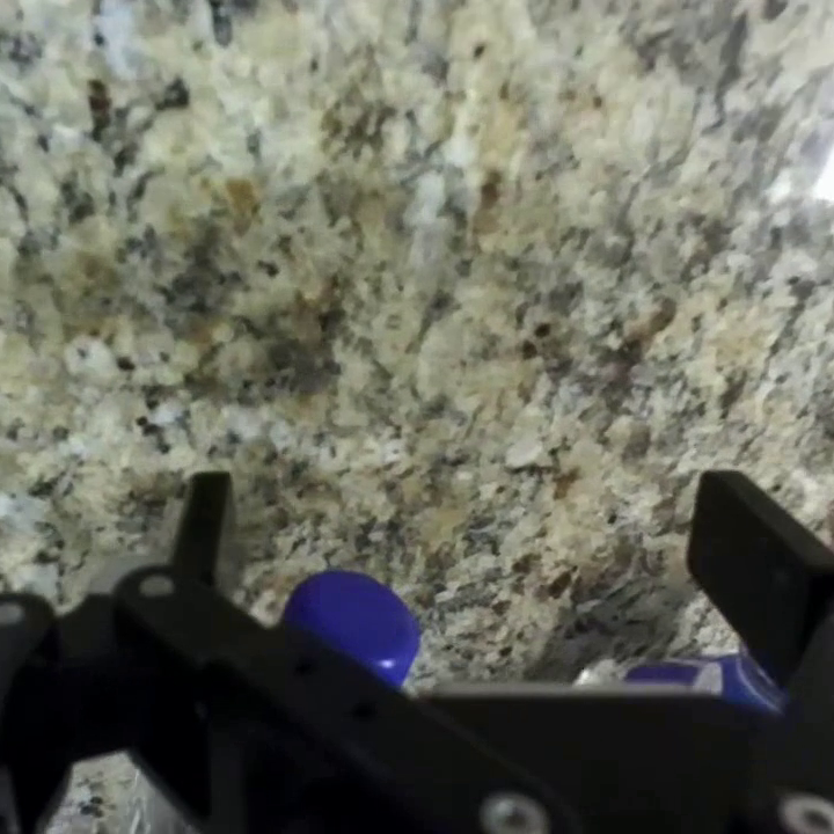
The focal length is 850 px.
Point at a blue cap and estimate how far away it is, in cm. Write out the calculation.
Location: (346, 609)
Edge pixels: (300, 583), (416, 651)
Span in the image = √((416 - 300)² + (651 - 583)²) = 134 px
True span ≈ 2.9 cm
Depth = focal length × true span / span in the image = 850 × 2.9 / 134 = 18.4 cm
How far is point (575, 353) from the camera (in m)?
0.201
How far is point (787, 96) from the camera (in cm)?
17.5
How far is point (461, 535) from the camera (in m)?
0.226
